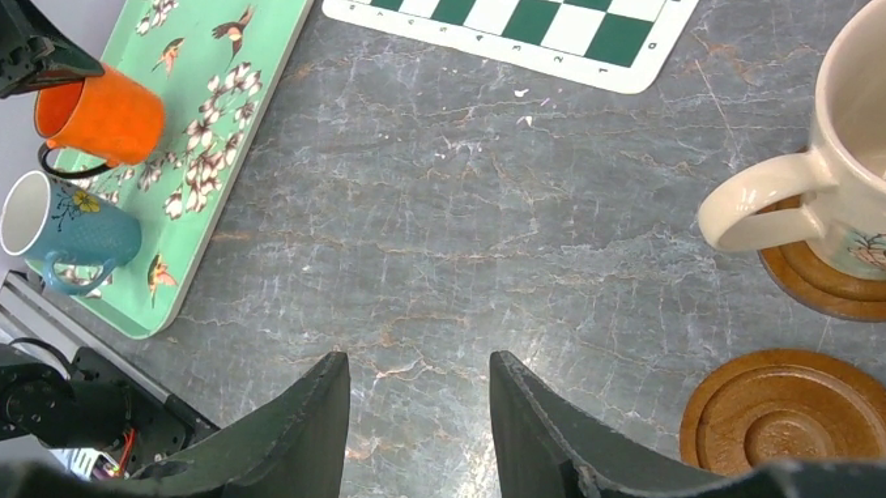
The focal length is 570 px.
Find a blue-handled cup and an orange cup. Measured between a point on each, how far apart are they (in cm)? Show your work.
Blue-handled cup: pixel (63, 226), depth ≈ 51.8 cm
Orange cup: pixel (98, 113), depth ≈ 52.3 cm
Difference in the image plane ≈ 11.1 cm
Depth difference = 52.3 − 51.8 = 0.5 cm
Distance = √(difference in the image plane² + depth difference²) = √(11.1² + 0.5²) = 11.1 cm
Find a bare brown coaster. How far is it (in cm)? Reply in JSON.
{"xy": [787, 405], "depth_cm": 30.4}
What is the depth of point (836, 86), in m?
0.216
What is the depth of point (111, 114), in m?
0.533
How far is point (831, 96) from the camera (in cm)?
21.2
